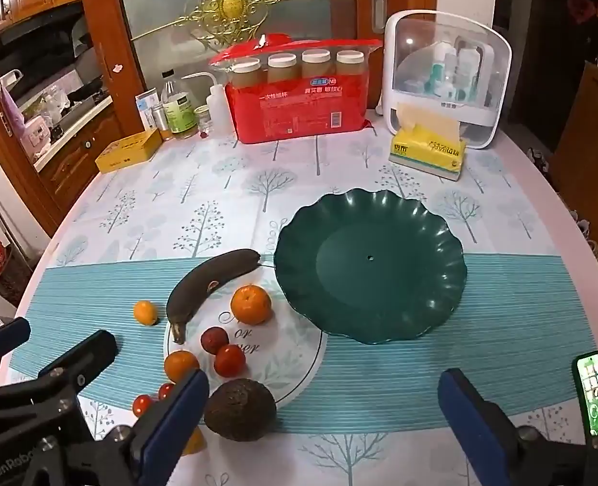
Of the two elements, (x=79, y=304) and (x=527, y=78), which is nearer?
(x=79, y=304)

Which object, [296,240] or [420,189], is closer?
[296,240]

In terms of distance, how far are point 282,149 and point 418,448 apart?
0.570 m

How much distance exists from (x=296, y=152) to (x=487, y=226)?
1.266 ft

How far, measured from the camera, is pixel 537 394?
221mm

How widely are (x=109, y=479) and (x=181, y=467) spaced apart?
0.259 meters

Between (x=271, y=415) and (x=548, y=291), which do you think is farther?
(x=548, y=291)

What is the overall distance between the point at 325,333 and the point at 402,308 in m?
0.094

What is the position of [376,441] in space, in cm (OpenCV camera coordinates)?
(7.3, 19.0, 22.9)

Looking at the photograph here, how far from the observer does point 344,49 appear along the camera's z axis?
0.496 m

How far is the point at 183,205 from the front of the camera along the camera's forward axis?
510 mm

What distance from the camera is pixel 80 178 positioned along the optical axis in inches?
52.39

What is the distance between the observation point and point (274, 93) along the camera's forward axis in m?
0.531

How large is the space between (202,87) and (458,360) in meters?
0.779

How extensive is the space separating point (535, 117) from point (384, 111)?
9.560ft

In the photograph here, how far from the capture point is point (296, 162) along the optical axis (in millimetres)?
558

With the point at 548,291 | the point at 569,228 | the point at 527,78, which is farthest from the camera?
the point at 527,78

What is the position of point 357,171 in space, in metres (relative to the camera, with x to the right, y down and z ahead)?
(0.104, -0.131, 0.518)

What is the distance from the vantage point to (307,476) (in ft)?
0.699

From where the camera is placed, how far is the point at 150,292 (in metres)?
0.386

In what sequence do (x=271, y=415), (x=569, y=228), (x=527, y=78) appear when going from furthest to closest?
(x=527, y=78) → (x=569, y=228) → (x=271, y=415)

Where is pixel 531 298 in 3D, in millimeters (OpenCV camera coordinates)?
(318, 64, 306)

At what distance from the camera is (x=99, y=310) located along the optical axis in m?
0.375
